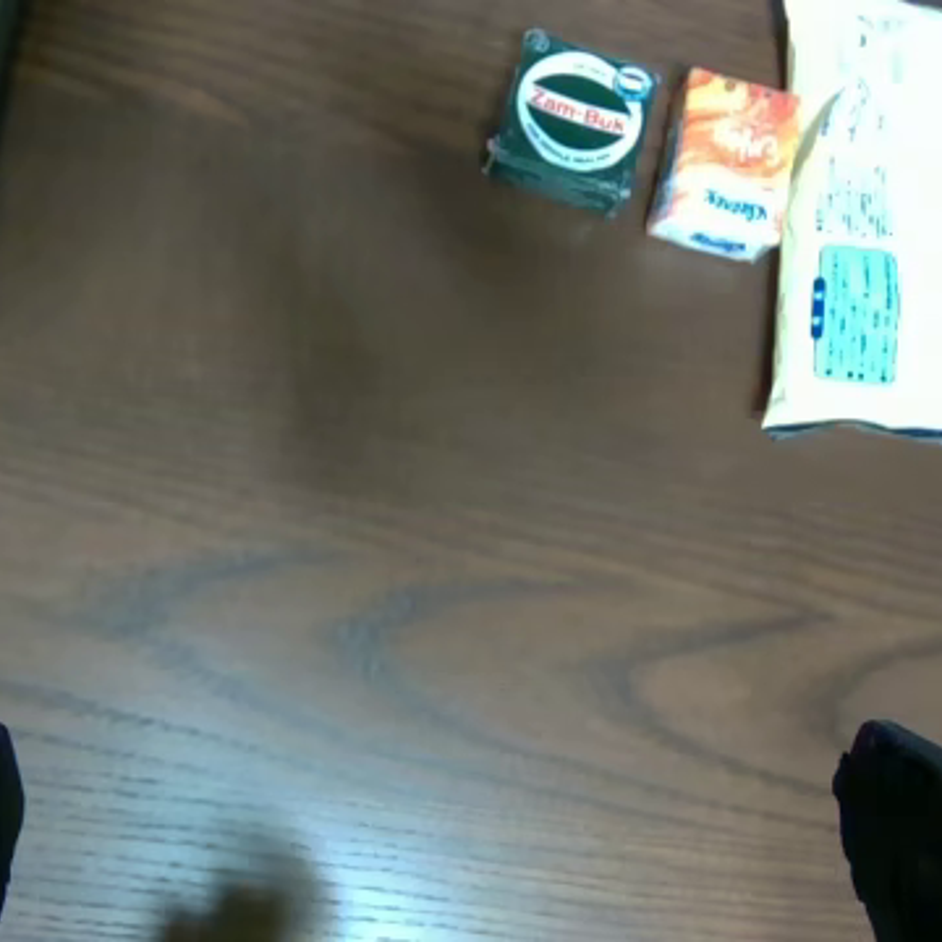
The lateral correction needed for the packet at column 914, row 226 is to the right.
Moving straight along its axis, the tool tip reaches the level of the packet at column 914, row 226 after 304 millimetres.
